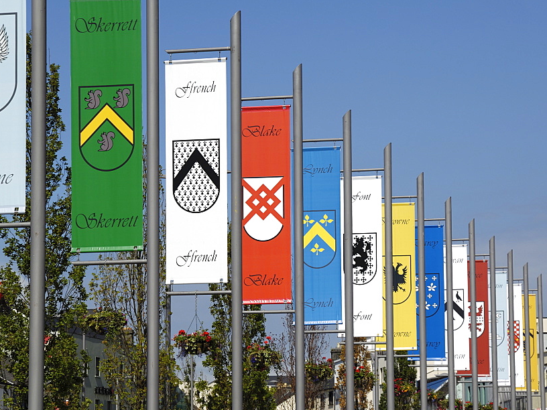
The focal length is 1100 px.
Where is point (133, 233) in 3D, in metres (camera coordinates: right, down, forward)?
(-1.55, 0.32, 12.23)

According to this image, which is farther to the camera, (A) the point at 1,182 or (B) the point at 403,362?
(B) the point at 403,362

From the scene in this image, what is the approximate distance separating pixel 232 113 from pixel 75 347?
11.6 m

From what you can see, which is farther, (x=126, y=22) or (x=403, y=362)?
(x=403, y=362)

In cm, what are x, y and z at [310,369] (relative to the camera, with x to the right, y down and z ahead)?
(123, 555, 3707)

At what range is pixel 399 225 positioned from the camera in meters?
27.7

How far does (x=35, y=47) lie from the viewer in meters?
10.9

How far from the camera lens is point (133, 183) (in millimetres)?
12272

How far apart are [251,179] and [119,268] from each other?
14.2m

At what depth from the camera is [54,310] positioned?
26234mm

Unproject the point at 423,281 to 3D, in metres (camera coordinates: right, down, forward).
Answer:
(4.01, 2.03, 29.30)

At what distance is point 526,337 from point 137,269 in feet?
55.5

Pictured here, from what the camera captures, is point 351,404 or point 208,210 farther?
point 351,404

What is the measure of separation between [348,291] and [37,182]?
12.0m

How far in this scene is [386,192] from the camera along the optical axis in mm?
26845

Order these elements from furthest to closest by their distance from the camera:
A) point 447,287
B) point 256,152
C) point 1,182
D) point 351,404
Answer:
point 447,287, point 351,404, point 256,152, point 1,182

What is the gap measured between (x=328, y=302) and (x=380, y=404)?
4071 cm

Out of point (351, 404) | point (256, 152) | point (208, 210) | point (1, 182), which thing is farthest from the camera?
point (351, 404)

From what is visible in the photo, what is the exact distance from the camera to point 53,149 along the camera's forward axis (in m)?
26.7

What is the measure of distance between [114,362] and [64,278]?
22.0 ft

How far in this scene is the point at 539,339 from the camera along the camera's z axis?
58359mm

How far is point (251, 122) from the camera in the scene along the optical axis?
18467 millimetres

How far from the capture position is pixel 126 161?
40.2ft
